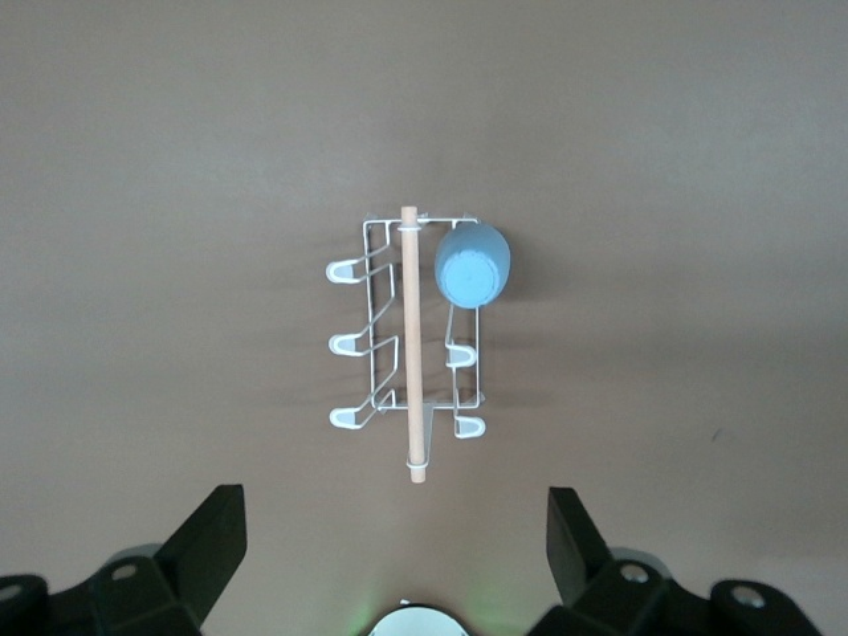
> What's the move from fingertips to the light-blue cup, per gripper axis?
1.9 inches to the right / 3.7 inches up / 11.3 inches forward
